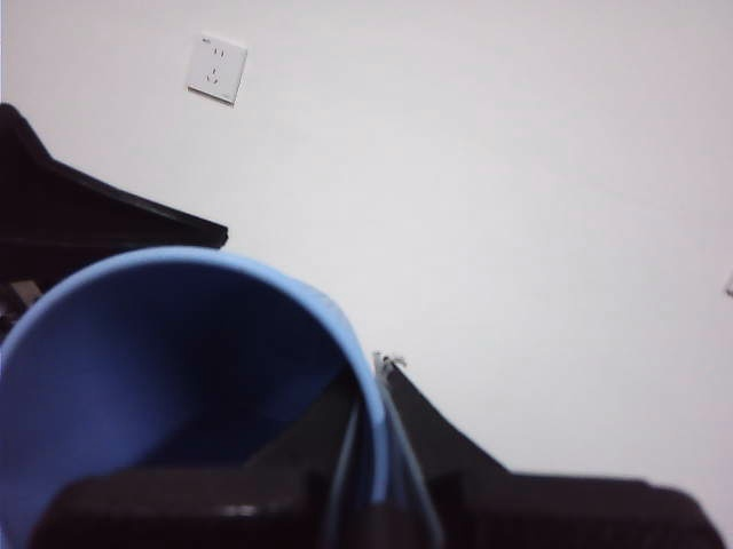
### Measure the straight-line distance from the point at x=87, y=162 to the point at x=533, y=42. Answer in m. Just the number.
0.744

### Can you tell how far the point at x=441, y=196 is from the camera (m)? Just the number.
0.781

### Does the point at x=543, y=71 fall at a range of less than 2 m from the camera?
Yes

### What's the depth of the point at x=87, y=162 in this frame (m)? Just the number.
0.890

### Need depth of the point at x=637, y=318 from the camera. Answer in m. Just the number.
0.755

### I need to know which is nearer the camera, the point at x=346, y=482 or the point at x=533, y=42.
point at x=346, y=482

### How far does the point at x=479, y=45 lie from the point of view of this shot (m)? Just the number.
0.736

